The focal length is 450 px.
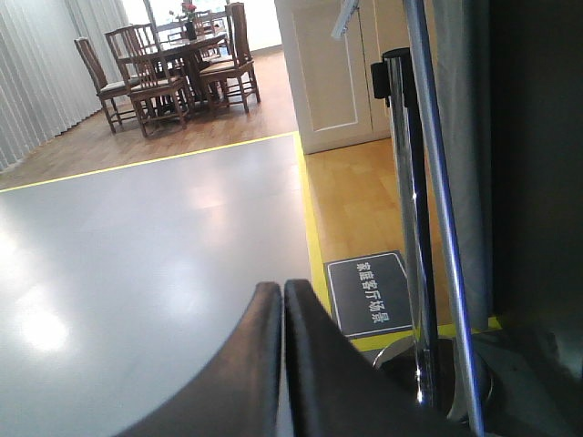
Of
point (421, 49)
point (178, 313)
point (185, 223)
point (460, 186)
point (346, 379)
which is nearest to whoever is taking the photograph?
point (346, 379)

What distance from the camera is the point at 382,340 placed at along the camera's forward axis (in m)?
1.307

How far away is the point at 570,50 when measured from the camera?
72.4 centimetres

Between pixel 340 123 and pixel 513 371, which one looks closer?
pixel 513 371

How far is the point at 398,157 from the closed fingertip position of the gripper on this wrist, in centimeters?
88.5

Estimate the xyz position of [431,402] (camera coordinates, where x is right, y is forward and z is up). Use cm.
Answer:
(35.7, 106.7, -47.9)

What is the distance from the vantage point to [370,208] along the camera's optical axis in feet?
6.643

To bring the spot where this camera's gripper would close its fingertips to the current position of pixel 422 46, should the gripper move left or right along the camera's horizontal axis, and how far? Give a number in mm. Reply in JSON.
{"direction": "right", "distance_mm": 183}

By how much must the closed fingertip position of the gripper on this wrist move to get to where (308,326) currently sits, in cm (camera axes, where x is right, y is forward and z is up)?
(0.6, -2.9, 0.4)

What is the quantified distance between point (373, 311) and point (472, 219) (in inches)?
17.87

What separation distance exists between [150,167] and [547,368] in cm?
280.6

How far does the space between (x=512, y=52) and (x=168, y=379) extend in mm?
1222

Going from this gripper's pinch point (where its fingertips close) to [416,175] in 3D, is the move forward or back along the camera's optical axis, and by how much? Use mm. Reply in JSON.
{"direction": "forward", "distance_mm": 785}

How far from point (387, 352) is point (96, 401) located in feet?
2.817

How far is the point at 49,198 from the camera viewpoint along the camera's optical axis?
3.185 m

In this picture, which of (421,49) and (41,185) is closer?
(421,49)

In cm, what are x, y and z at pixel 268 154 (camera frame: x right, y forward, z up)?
(-7.5, 292.7, 29.3)

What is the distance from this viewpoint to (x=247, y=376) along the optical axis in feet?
0.244

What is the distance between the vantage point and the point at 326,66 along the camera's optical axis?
8.903 feet

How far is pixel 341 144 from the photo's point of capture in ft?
9.467

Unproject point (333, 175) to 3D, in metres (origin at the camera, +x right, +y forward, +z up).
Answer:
(0.295, 2.454, 0.131)

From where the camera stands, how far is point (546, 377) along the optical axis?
1.049m

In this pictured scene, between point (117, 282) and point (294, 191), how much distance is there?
94.4cm

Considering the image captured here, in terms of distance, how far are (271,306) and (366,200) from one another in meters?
2.047

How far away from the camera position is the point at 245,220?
214.2 cm

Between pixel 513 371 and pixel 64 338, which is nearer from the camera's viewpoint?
pixel 513 371

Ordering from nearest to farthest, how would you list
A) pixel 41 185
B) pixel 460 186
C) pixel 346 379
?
pixel 346 379 < pixel 460 186 < pixel 41 185
